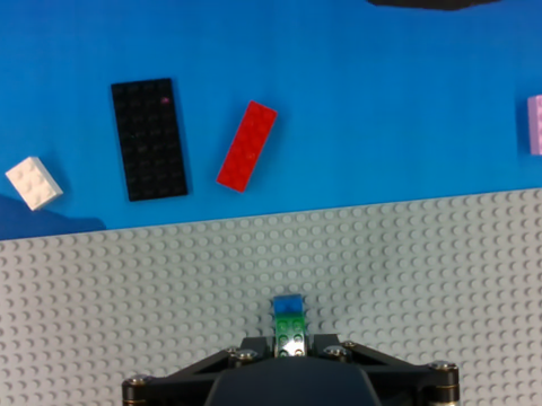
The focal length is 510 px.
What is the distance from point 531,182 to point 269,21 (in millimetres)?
171

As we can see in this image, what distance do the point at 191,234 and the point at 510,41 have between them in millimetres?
206

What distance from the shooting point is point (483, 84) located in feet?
0.92

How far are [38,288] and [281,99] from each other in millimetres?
170

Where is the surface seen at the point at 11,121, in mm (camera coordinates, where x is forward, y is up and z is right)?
(282, 44, -139)

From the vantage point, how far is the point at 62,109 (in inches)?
11.09

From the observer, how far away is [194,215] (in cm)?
28.7

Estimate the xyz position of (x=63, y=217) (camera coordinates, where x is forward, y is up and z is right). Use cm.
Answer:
(28.7, -0.8, -11.3)

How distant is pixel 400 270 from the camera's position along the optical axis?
0.942 ft

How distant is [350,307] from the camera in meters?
0.29

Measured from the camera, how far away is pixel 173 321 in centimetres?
29.1

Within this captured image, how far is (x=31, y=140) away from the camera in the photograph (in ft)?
0.93

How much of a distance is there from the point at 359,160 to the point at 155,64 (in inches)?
4.83

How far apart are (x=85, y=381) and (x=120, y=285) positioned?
5.8 centimetres

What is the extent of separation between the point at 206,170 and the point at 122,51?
0.08m

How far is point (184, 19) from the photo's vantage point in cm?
27.7

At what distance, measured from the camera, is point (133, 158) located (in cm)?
28.1

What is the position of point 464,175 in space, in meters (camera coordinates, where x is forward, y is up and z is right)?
(0.284, 0.016, 0.109)
